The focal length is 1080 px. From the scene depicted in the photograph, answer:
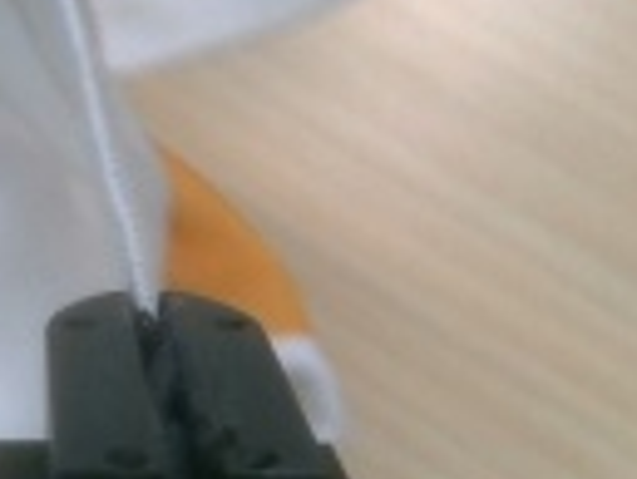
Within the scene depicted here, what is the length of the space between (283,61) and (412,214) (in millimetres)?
49

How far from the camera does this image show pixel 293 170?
24.3 centimetres

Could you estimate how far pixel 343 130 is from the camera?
255 mm

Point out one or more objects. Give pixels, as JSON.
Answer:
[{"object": "cloth", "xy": [111, 185]}]

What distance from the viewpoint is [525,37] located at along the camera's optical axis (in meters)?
0.294

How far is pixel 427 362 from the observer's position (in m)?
0.224

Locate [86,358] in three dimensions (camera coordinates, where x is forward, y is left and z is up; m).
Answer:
(0.093, 0.020, -0.010)

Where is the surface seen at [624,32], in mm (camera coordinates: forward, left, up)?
(307, -75, 53)

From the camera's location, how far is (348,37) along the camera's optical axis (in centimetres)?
27.4

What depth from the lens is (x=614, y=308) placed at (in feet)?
0.818

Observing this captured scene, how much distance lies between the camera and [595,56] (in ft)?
0.976

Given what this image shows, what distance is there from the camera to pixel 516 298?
0.242 m
